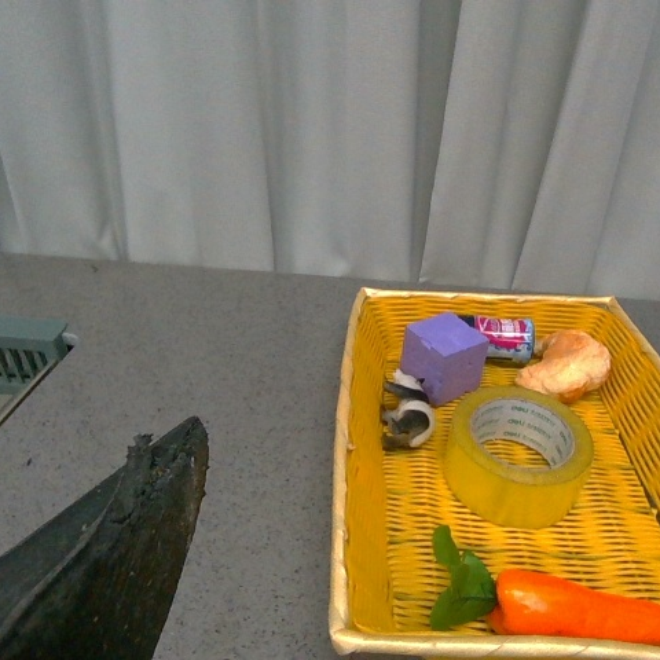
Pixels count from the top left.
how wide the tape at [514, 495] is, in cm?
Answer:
10.6 centimetres
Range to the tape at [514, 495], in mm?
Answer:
396 millimetres
